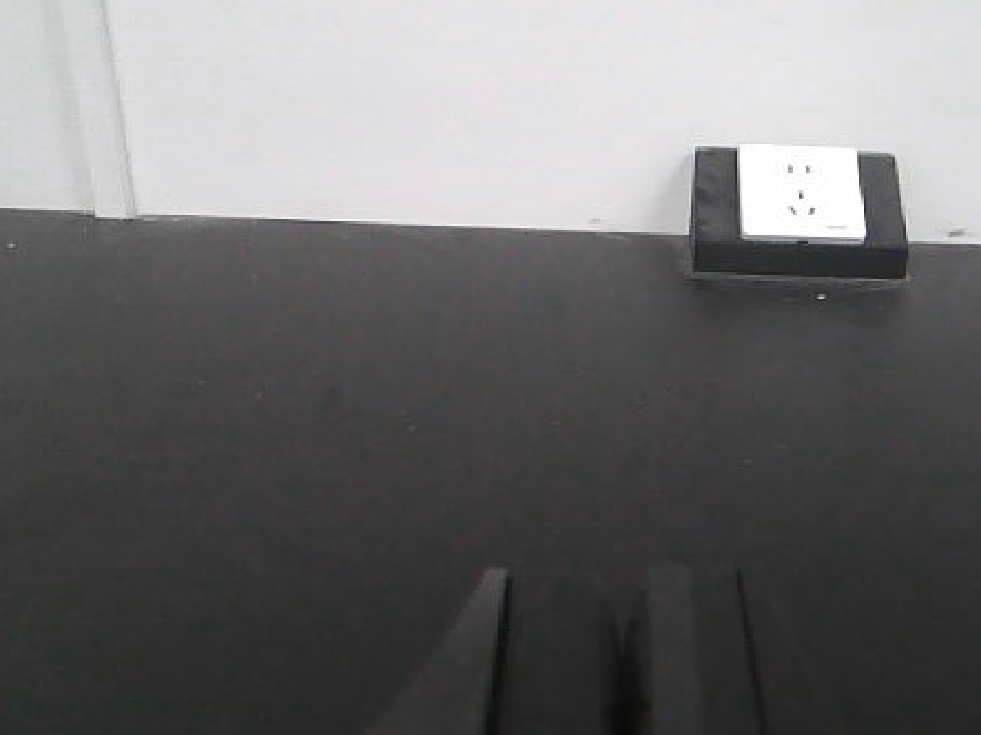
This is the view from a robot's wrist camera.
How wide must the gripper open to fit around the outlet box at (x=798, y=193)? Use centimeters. 8.4cm
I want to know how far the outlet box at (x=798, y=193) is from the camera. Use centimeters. 76.4cm
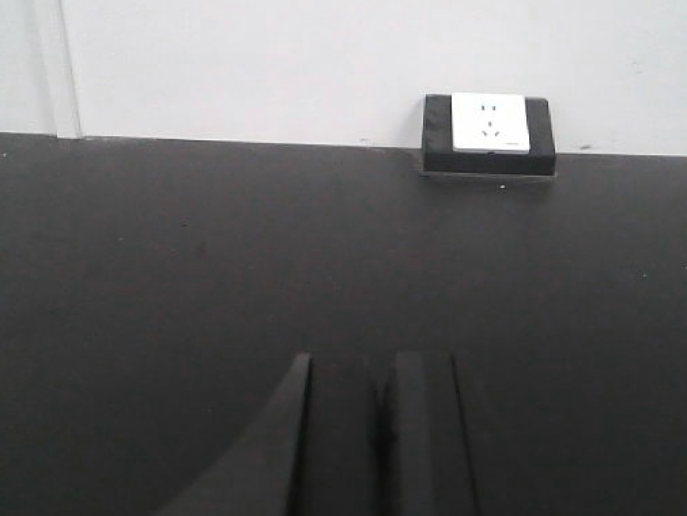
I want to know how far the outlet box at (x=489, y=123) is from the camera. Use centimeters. 76.3cm
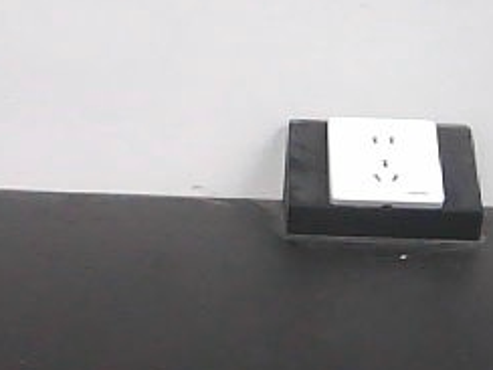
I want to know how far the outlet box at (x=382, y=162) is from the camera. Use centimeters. 76.2cm
